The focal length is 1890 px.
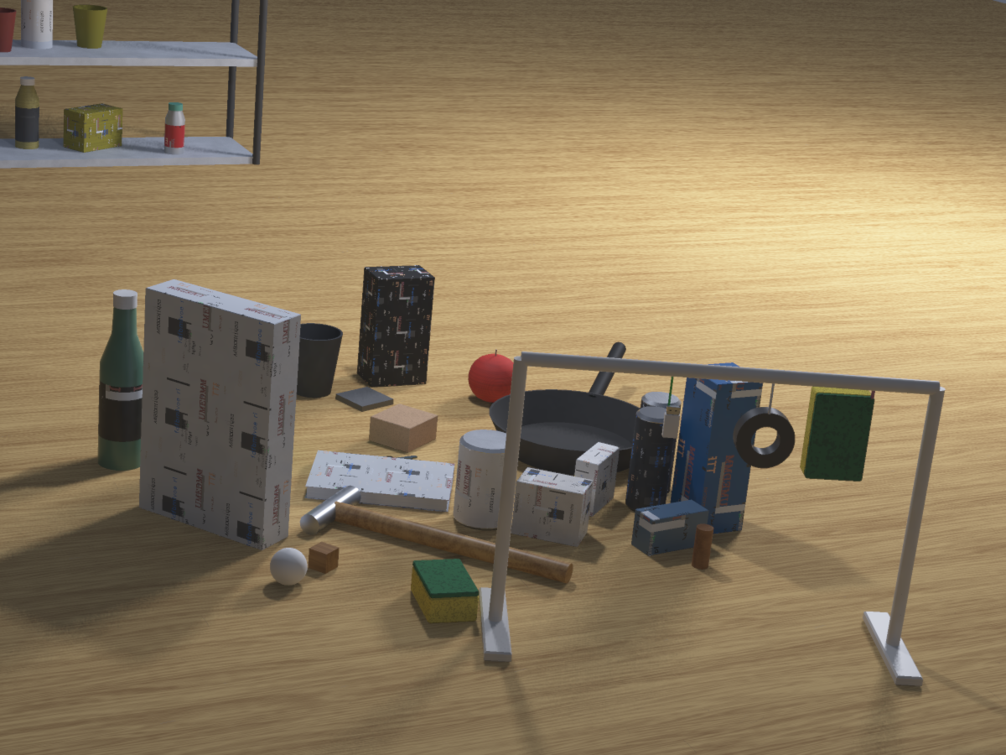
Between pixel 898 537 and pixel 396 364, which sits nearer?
pixel 898 537

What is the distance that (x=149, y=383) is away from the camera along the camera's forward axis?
227.9 centimetres

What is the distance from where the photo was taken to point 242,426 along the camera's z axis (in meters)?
2.222

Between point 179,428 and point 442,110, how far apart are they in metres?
2.658

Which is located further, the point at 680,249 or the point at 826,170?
the point at 826,170

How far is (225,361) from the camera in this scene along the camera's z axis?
2211 mm

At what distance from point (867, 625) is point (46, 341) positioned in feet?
4.459

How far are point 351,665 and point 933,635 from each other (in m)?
0.692

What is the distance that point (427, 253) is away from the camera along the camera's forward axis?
354.2 centimetres

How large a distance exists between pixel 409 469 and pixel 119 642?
0.583 meters

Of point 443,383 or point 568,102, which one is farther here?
point 568,102

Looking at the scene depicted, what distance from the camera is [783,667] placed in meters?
2.094

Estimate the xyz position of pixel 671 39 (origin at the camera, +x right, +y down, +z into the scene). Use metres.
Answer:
(0.560, -1.122, 6.267)

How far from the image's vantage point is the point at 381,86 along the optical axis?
5.034 metres

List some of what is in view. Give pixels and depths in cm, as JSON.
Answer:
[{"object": "box", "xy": [552, 507], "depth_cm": 234.0}, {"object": "cylinder", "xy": [702, 546], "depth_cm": 230.9}]

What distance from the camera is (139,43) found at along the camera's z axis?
4.058 metres

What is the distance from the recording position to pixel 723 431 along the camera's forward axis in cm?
237.5

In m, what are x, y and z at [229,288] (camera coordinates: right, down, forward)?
(-0.467, -0.151, 3.222)
